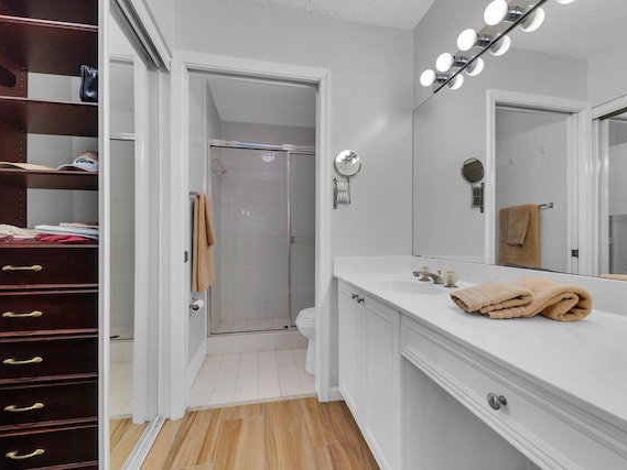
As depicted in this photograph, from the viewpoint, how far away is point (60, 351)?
89 centimetres

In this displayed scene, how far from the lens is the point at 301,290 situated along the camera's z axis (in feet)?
10.5

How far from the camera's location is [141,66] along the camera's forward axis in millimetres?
1430

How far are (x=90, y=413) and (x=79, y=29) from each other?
120 centimetres

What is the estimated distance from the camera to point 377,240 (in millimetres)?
1875

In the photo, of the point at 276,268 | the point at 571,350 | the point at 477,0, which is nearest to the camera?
the point at 571,350

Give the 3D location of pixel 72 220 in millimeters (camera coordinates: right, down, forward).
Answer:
(-783, -47, 933)

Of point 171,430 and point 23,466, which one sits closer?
point 23,466

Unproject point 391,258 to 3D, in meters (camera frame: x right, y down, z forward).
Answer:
(0.52, 0.15, 1.89)

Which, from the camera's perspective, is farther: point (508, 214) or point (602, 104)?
point (508, 214)

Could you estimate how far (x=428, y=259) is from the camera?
5.76 feet

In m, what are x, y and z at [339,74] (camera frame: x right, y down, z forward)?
(0.17, -1.01, 1.81)

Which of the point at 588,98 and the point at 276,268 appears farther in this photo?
the point at 276,268

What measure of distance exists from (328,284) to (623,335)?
1.28 meters

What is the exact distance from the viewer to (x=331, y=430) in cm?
151

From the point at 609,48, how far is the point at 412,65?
118 cm

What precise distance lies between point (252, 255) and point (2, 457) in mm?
2420

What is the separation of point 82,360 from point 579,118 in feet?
6.07

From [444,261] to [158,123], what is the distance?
5.80 feet

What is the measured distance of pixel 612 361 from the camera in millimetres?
547

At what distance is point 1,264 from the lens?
76cm

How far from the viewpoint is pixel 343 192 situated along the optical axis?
1793 mm

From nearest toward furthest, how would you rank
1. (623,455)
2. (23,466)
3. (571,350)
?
(623,455)
(571,350)
(23,466)
